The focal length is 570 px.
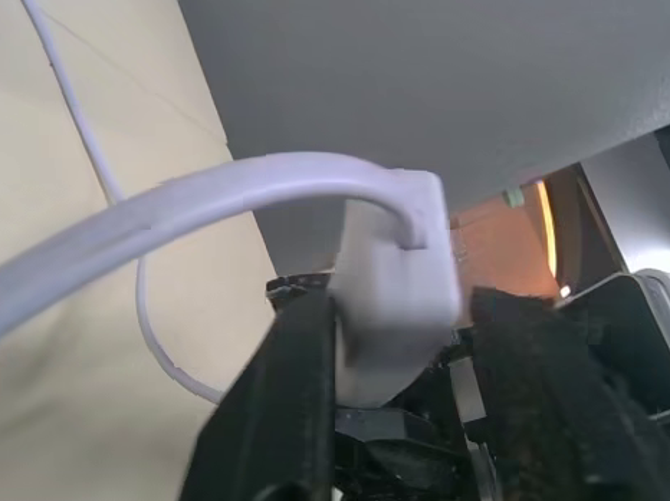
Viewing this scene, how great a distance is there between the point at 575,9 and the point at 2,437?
756 mm

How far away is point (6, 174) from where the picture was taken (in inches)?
9.74

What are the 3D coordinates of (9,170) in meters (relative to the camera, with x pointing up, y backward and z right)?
(0.035, -0.251, -0.141)

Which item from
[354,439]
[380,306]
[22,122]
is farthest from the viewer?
[22,122]

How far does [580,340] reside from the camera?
0.246 feet

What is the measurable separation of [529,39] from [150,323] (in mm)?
627

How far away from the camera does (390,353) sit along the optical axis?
98 millimetres

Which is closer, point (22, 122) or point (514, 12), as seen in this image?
point (22, 122)

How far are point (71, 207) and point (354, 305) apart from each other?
0.238 metres

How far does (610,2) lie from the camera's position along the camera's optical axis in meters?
0.700

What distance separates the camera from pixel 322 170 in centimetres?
7.3

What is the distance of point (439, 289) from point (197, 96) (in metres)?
0.540

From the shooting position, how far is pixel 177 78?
0.534 meters

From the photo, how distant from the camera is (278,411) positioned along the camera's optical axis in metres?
0.066

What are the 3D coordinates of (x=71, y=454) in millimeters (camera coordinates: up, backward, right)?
(-78, -219, -101)

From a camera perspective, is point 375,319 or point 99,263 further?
point 375,319

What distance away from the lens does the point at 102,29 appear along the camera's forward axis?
403 millimetres

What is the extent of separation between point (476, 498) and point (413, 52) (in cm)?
66.6

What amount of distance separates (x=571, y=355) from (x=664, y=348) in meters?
0.084

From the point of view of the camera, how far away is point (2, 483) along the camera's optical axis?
7.28 inches

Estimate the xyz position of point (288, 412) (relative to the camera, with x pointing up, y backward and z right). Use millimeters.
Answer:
(-19, -66, -5)

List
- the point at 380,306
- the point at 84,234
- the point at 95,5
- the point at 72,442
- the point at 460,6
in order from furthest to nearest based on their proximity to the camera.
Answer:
the point at 460,6 > the point at 95,5 > the point at 72,442 > the point at 380,306 > the point at 84,234
